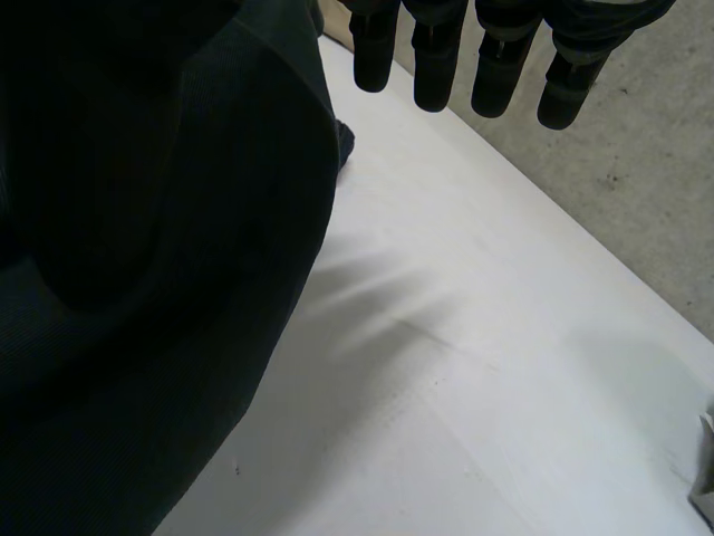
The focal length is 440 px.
**Is it more than 0.9 metres from the camera to the point at (627, 191)? (Y/N)**
N

**Quick check: how far is the point at (523, 371) from the point at (340, 489)? Measure in meters. Reply in plain English.**
Roughly 0.168 metres in a straight line.

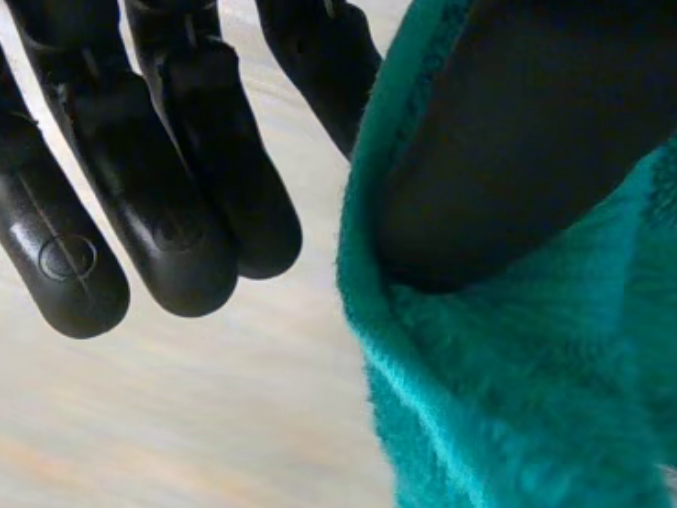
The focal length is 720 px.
**Is it more than 0.4 metres from the camera to the point at (320, 492)? (Y/N)**
Y

**Quick check: how far is the point at (63, 483) from the point at (320, 492)? Measure in meters. Reply in plain English.**
Roughly 0.197 metres in a straight line.

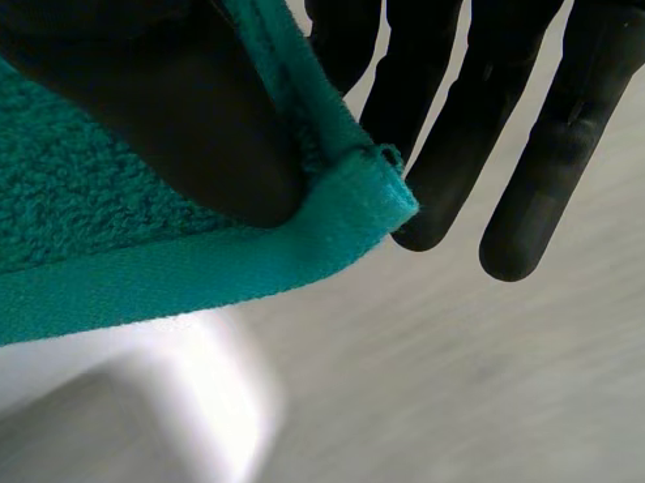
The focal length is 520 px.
**Is it more than 0.5 metres from the camera to the point at (384, 379)? (Y/N)**
Y

**Quick check: how far is the point at (462, 393) from the point at (384, 379)? Measure in meters. Reply in plain English.**
Roughly 0.098 metres in a straight line.

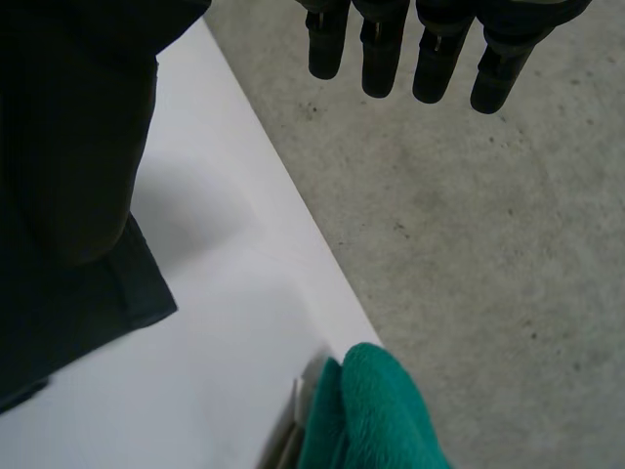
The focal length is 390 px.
**Is it more than 0.18 metres from the camera to the table @ (226, 322)? (Y/N)**
Y

**Quick check: how far is the table @ (226, 322) from the garment @ (88, 317)? Measure in meters. Reply in plain English.**
Roughly 0.109 metres in a straight line.

